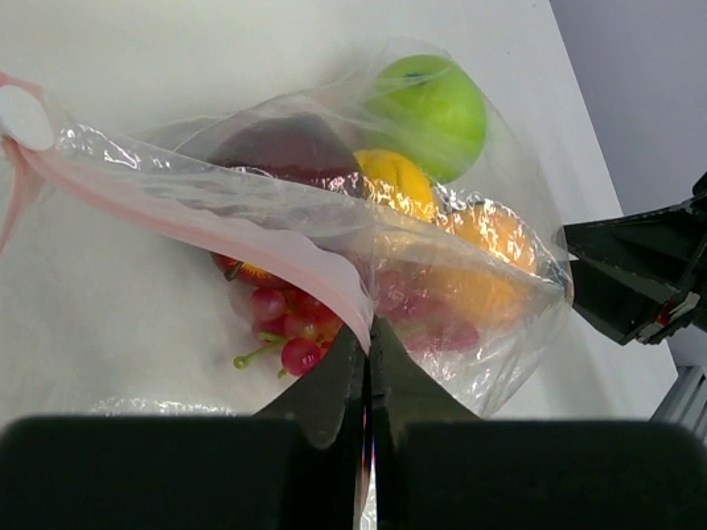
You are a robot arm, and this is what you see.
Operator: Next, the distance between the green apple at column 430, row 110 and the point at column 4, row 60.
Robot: The 3D distance between the green apple at column 430, row 110 and the point at column 4, row 60 comes to 0.216 meters.
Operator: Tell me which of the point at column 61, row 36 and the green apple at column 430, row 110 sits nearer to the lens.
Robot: Depth-wise, of the point at column 61, row 36 and the green apple at column 430, row 110, the nearer is the point at column 61, row 36.
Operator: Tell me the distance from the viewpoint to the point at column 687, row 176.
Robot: From where the picture was taken, the point at column 687, row 176 is about 0.623 meters away.
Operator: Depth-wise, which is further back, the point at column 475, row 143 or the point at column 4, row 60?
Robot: Between the point at column 475, row 143 and the point at column 4, row 60, the more distant from the lens is the point at column 475, row 143.
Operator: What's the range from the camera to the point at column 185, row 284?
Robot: From the lens, the point at column 185, row 284 is about 0.256 meters away.
